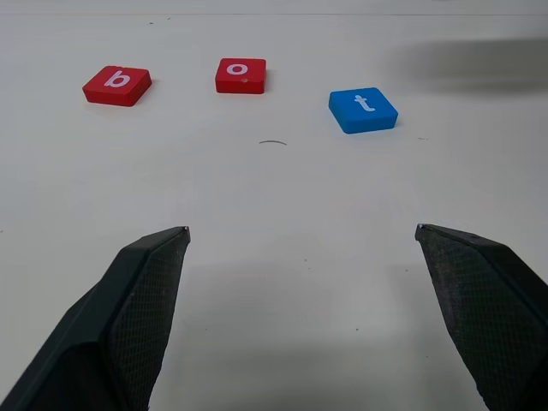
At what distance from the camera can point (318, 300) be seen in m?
0.122

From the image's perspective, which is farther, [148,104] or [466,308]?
[148,104]

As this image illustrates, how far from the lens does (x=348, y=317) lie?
11.7 cm

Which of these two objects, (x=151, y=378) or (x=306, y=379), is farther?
(x=306, y=379)

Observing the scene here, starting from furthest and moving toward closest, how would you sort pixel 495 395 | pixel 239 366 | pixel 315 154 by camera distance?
pixel 315 154
pixel 239 366
pixel 495 395

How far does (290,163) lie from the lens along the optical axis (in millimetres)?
174

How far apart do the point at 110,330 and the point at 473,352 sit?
76mm

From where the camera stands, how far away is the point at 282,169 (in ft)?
0.559

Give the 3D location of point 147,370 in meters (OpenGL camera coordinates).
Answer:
(-0.026, -0.035, -0.071)

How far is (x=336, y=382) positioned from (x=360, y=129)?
0.443 ft

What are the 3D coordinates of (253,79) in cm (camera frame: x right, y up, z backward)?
(-1.2, 8.0, -21.4)

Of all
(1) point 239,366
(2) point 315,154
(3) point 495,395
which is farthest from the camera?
(2) point 315,154

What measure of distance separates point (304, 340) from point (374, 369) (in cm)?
2.3

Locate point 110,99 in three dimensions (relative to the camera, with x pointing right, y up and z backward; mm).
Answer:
(-98, 64, -203)

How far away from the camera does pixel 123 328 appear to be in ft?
0.202

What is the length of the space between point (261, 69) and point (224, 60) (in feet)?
0.088

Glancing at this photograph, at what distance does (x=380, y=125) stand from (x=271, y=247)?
0.342ft

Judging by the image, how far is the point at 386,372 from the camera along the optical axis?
0.103 m

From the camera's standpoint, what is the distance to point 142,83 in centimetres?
21.3

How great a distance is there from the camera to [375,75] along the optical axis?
0.780 ft

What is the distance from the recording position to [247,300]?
11.8cm

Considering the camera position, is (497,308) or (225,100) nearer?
(497,308)

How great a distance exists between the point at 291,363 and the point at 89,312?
0.067 m
